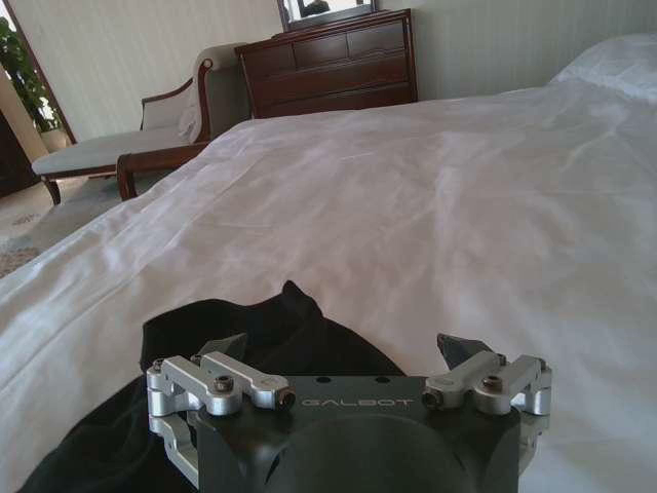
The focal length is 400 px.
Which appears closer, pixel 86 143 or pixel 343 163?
pixel 343 163

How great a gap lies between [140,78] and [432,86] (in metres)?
2.42

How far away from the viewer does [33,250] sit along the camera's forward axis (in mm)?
2525

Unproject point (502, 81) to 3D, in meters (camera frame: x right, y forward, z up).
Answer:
(1.265, 2.816, 1.181)

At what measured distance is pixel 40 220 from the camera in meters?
3.08

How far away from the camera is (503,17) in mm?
2636

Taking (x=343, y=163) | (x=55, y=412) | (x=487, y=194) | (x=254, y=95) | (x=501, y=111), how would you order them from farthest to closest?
(x=254, y=95)
(x=501, y=111)
(x=343, y=163)
(x=487, y=194)
(x=55, y=412)

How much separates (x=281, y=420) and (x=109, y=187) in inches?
154.24

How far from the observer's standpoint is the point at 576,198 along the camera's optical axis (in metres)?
0.47

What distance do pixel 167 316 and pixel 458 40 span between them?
10.040 ft

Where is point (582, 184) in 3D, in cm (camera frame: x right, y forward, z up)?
(32.5, 49.9, 8.1)

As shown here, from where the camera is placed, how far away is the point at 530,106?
3.022 feet

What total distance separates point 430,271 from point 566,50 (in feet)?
9.84

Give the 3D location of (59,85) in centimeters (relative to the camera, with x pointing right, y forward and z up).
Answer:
(-238.0, 359.9, 147.3)

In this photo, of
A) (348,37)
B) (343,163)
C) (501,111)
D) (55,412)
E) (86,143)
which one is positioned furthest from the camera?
(86,143)

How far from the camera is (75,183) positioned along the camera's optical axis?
389.5 centimetres

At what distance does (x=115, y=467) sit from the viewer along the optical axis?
9.56 inches

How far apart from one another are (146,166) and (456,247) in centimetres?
140.2

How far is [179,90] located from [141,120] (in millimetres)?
549

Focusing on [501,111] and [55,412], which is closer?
[55,412]

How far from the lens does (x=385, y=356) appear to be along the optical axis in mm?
325

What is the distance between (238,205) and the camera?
678mm

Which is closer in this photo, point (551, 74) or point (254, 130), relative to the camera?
point (254, 130)
